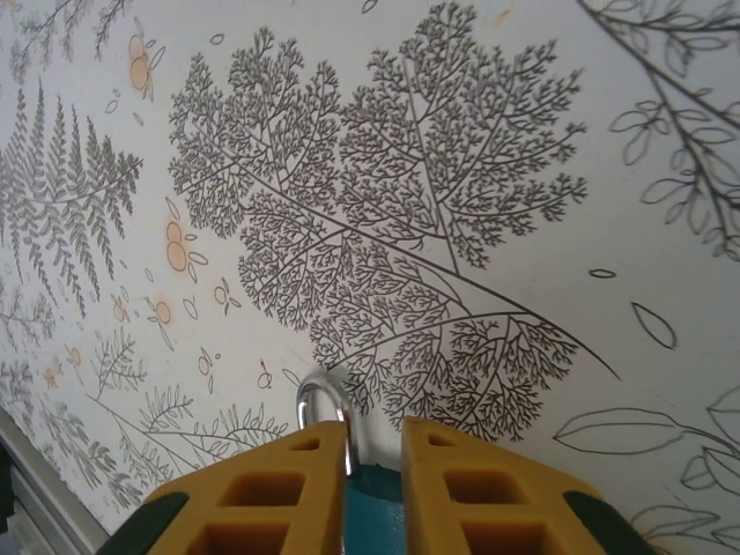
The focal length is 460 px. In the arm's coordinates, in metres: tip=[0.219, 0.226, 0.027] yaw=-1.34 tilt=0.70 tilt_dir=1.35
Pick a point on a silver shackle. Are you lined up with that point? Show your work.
Silver shackle: pixel (325, 376)
Where the gripper would land if it went straight down: (411, 416)
Offset right in the picture: about -0.026 m
Offset up in the picture: about 0.004 m
Picture right, in the arm's axes = (cos(yaw), sin(yaw)) = (cos(-1.34), sin(-1.34)) = (0.229, -0.973)
Picture up, in the arm's axes = (-sin(yaw), cos(yaw)) = (0.973, 0.229)
Move = offset right * picture right + offset up * picture up = -0.026 * (0.229, -0.973) + 0.004 * (0.973, 0.229) = (-0.002, 0.026) m
New position = tip + move = (0.219, 0.226) + (-0.002, 0.026) = (0.217, 0.252) m
Distance to move = sqrt((-0.002)^2 + 0.026^2) = 0.026 m
Lined up (within 0.02 m)? 0.026 >= 0.02, so no
